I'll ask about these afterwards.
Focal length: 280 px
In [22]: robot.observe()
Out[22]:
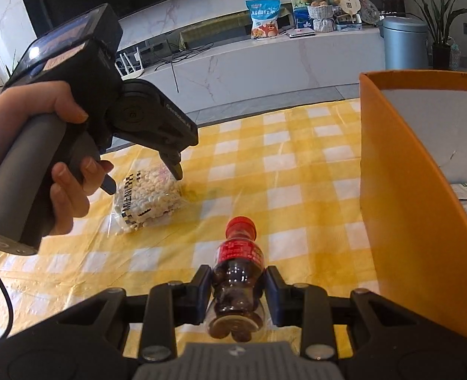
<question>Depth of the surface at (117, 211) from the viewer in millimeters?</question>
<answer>271 millimeters</answer>
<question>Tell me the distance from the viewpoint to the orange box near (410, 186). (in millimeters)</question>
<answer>100 millimeters</answer>
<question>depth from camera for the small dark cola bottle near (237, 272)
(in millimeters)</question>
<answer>118 millimeters</answer>
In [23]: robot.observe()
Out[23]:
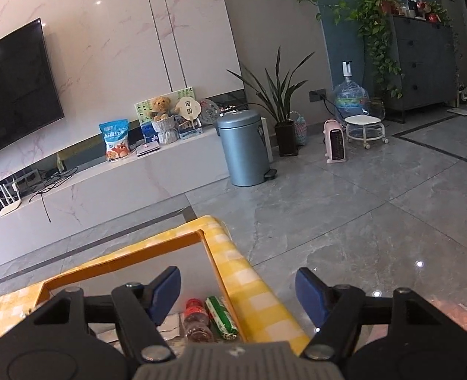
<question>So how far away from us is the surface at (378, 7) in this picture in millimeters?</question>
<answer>1680 millimeters</answer>
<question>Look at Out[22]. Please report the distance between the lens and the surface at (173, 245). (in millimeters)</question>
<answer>242 millimeters</answer>
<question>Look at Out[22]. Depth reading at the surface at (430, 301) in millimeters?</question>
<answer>79 millimeters</answer>
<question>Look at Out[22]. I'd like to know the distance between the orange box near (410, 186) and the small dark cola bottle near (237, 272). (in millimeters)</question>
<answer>83 millimeters</answer>
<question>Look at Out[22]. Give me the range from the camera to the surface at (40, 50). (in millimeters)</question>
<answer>144 millimeters</answer>
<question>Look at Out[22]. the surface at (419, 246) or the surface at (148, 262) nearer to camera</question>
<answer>The surface at (419, 246)</answer>
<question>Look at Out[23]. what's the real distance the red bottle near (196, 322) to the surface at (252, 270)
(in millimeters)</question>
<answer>138 millimeters</answer>
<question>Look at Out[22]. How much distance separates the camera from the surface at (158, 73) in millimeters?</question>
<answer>1412 millimeters</answer>
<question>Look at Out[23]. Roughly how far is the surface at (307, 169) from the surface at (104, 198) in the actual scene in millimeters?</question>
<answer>1198 millimeters</answer>
